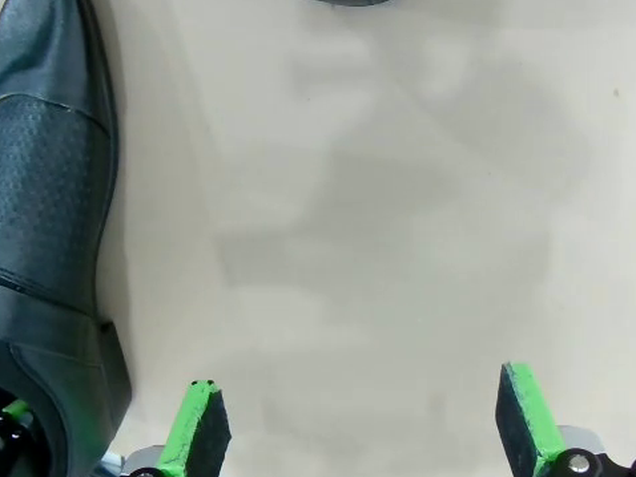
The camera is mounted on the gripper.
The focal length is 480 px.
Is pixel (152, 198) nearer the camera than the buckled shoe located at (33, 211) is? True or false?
False
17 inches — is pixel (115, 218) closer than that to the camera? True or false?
True
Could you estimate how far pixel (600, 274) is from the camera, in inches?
8.3 inches
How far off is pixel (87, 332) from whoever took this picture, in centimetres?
21.2 centimetres
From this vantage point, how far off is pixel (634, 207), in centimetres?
19.5 centimetres
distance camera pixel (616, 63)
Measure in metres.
0.174 metres
